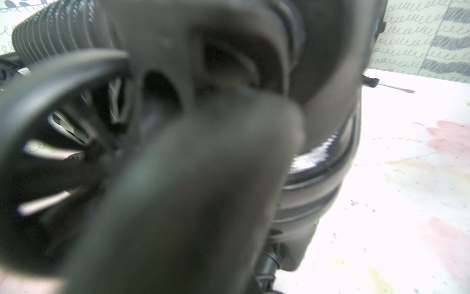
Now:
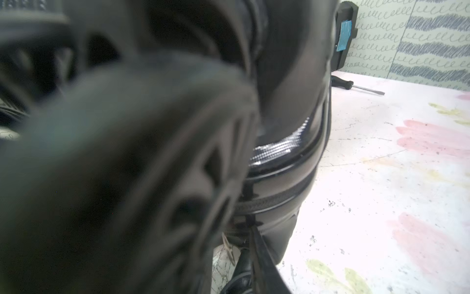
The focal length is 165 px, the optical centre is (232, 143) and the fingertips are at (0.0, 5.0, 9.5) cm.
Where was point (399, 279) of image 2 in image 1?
[427, 282]
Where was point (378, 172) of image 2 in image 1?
[405, 174]
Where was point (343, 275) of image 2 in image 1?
[366, 274]
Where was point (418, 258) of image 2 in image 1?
[448, 264]
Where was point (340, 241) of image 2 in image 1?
[363, 241]
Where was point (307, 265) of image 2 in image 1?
[327, 261]
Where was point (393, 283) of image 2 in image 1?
[419, 286]
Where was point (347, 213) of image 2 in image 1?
[371, 213]
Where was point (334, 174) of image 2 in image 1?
[357, 174]
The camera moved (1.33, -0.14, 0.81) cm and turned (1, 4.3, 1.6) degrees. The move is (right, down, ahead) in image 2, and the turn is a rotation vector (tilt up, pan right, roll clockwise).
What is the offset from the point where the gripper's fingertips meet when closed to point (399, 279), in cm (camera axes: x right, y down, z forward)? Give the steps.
Match in image 1: (427, 282)
Lens distortion: small
With the camera's turn undone = (427, 282) rotated by (-1, -4.3, -1.6) degrees = (406, 270)
Shift in y = 270 - 279 = -9 px, too small to triangulate
Estimated depth ≈ 14.6 cm
Right of the camera ≈ 14.9 cm
Down from the camera ≈ 11.3 cm
From the fingertips = (right, down, depth) - fingertips = (14.9, 11.3, 14.6) - (0.0, 5.0, 9.5) = (14.9, 6.3, 5.1) cm
Is that point where the fingertips would close? no
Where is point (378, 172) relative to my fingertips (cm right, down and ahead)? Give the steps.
Match in image 1: (405, 174)
Lens distortion: small
With the camera's turn undone = (405, 174) rotated by (-1, -4.3, -1.6) degrees = (382, 170)
Shift in x = 382 - 378 = 4 px, too small to triangulate
Estimated depth ≈ 23.5 cm
Right of the camera ≈ 20.9 cm
Down from the camera ≈ 3.9 cm
From the fingertips = (right, down, depth) - fingertips = (20.9, 3.9, 23.5) - (0.0, 5.0, 9.5) = (20.9, -1.1, 14.0) cm
Is that point where the fingertips would close? no
